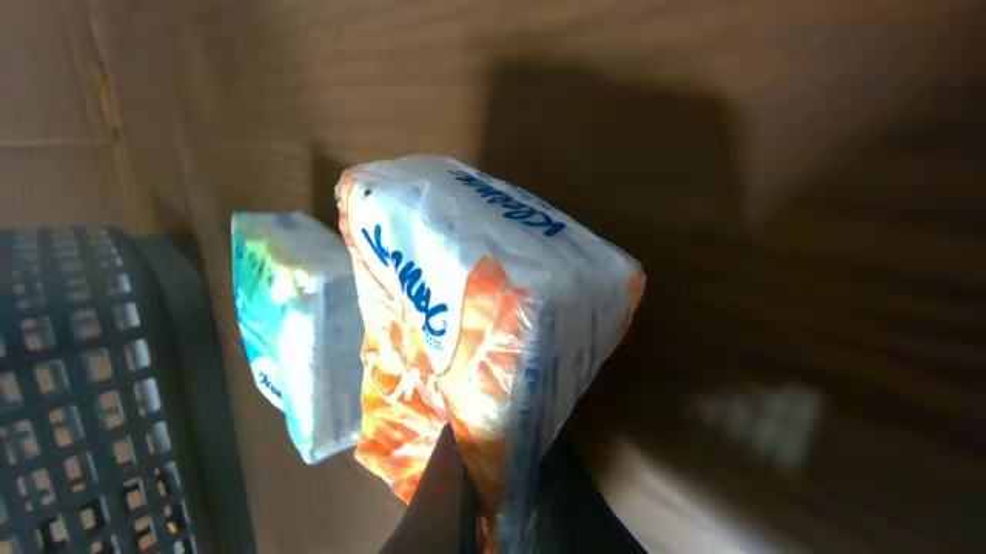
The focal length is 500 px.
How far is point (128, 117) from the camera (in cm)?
53.3
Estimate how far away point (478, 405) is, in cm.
7.1
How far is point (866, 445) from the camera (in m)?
0.067
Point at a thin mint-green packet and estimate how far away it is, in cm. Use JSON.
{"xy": [299, 317], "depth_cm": 14.4}
